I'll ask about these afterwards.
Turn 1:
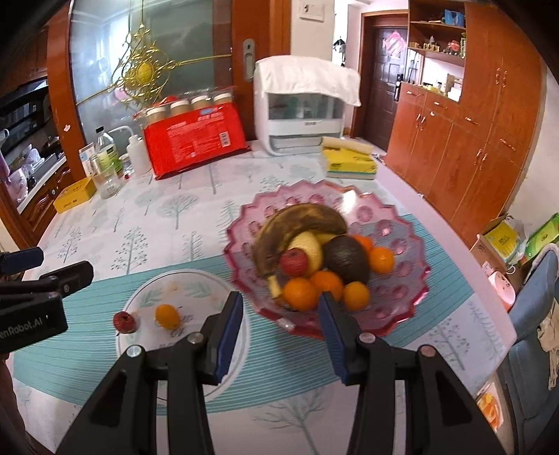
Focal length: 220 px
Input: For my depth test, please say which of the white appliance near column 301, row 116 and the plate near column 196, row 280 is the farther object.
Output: The white appliance.
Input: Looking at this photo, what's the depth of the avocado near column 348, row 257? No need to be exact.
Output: 25 centimeters.
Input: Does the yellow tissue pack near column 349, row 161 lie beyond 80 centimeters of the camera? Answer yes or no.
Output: No.
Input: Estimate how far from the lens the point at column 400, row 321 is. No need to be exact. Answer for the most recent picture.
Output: 18 centimeters.
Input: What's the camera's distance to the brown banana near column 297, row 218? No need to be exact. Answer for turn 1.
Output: 24 centimeters.
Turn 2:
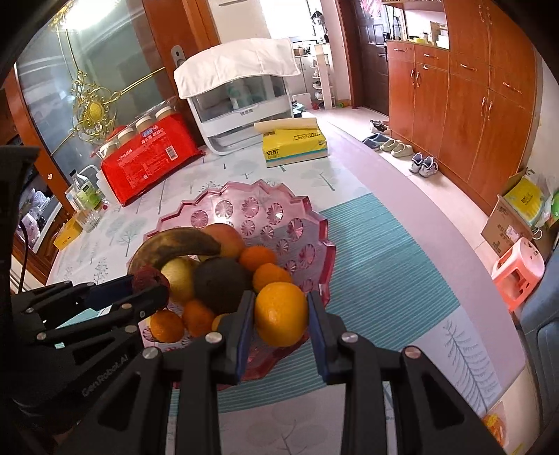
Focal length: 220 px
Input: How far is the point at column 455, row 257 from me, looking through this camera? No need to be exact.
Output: 23 centimeters.
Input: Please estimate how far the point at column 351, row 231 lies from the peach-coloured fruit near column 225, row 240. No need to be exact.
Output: 17 centimeters.
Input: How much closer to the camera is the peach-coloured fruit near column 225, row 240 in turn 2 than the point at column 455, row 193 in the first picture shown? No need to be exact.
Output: 107 centimeters.
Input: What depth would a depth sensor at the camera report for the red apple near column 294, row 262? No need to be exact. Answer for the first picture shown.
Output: 22 centimeters.
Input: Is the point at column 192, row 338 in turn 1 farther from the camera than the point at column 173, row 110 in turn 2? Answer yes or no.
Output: No.
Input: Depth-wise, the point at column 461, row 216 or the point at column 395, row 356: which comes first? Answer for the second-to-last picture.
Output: The point at column 395, row 356.
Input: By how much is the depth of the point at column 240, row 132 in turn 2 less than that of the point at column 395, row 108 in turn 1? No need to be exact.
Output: 161 centimeters.
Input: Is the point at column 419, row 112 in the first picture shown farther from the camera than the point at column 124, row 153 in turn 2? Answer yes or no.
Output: Yes.
